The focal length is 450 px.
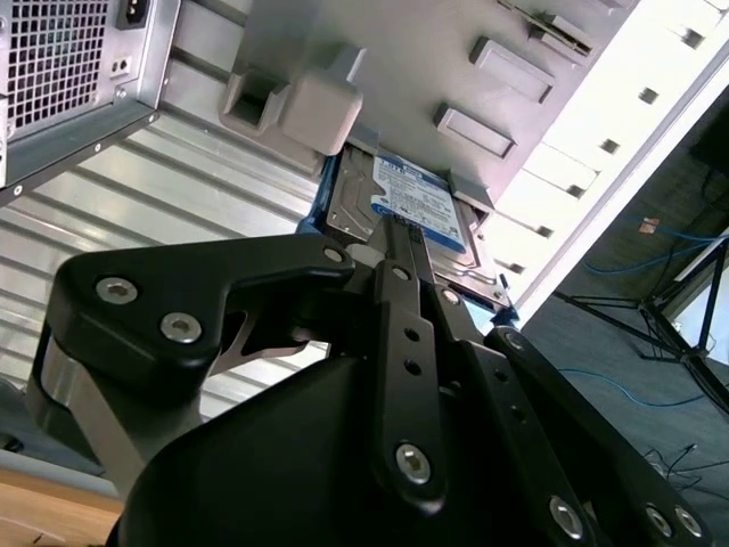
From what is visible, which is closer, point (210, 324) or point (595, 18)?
point (210, 324)

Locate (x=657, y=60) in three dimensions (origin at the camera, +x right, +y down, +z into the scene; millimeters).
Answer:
(198, -142, 300)

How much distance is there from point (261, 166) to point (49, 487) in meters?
0.823

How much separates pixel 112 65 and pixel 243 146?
0.328 feet

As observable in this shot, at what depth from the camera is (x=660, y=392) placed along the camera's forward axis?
5.130 feet

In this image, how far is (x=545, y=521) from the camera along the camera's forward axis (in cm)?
6.3

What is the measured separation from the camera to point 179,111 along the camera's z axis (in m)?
0.331

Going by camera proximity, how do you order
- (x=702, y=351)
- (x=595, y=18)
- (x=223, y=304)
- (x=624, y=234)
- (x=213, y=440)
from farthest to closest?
1. (x=624, y=234)
2. (x=702, y=351)
3. (x=595, y=18)
4. (x=223, y=304)
5. (x=213, y=440)

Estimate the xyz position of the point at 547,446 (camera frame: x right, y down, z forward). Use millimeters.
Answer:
(32, 31, 79)

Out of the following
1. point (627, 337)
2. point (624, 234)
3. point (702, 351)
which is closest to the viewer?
point (702, 351)

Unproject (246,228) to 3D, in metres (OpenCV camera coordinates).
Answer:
(-0.099, -0.036, 0.380)

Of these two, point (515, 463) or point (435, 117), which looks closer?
point (515, 463)

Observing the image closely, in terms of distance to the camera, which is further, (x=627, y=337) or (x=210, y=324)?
(x=627, y=337)

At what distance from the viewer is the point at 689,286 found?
1.209m

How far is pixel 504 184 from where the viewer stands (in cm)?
34.3

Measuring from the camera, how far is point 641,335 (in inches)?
44.50

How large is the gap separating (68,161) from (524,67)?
275mm

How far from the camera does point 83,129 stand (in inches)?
9.94

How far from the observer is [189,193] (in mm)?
365

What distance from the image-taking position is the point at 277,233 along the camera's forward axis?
38.1 cm

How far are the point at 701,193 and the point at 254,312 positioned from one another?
145.0cm

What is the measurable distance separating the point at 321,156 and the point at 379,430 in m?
0.297

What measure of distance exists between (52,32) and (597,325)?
154.2cm
